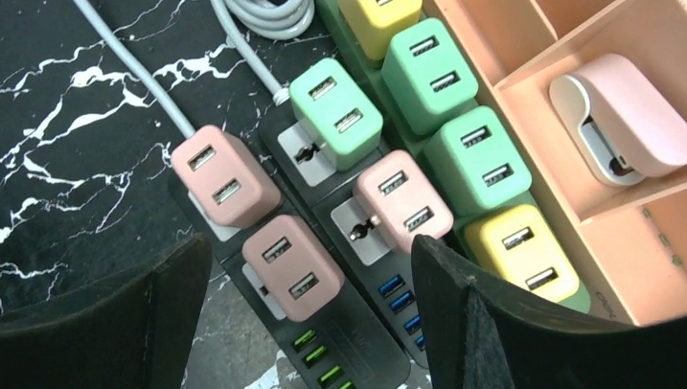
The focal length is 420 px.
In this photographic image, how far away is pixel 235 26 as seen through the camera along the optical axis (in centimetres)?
24.0

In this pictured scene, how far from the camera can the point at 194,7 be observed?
262 mm

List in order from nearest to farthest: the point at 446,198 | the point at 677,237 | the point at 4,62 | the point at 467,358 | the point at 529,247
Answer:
the point at 467,358 → the point at 529,247 → the point at 446,198 → the point at 677,237 → the point at 4,62

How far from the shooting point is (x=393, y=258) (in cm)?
21.1

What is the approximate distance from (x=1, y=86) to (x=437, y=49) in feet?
0.887

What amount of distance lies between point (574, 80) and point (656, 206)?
0.304 feet

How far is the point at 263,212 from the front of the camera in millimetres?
186

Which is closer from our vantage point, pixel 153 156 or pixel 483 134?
pixel 483 134

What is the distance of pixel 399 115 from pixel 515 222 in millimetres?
87

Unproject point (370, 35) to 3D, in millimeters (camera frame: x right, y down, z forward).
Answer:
(12, -72, 189)

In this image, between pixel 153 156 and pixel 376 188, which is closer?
pixel 376 188

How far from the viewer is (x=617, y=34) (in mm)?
197

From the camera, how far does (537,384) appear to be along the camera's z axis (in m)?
0.062

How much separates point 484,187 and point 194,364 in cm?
18.6

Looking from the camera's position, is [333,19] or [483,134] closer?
[483,134]

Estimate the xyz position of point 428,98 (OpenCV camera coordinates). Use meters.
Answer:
(0.035, -0.040, 0.174)

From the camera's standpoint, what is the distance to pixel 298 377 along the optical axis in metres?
0.233

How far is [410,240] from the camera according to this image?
0.168 metres

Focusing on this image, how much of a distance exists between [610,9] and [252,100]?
0.610 feet

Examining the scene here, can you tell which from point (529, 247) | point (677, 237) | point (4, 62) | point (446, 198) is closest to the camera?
point (529, 247)

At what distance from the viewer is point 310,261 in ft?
0.544

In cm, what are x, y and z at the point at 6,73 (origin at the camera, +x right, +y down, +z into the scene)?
(-21.7, -7.8, 25.7)

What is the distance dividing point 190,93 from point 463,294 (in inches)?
8.64
